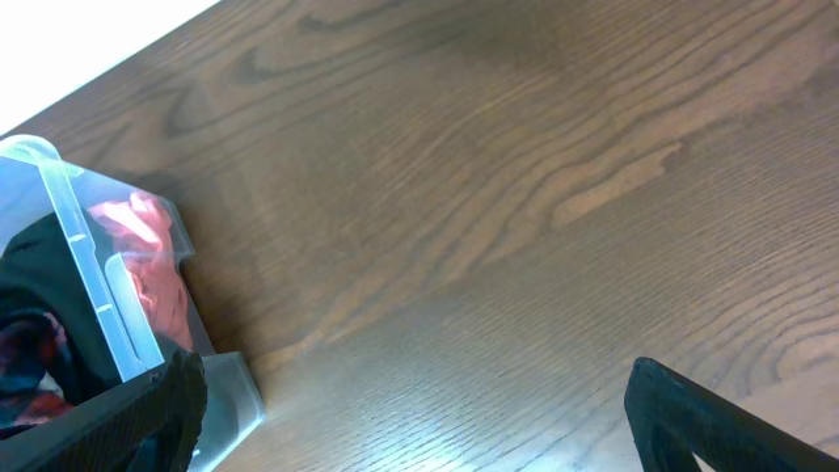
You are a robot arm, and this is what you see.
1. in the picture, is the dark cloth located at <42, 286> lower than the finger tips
No
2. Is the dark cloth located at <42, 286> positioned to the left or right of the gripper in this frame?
Left
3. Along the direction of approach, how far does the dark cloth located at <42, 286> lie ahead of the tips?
19.5 cm
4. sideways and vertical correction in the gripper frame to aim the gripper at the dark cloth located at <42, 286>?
Left: 27.9 cm, down: 9.4 cm
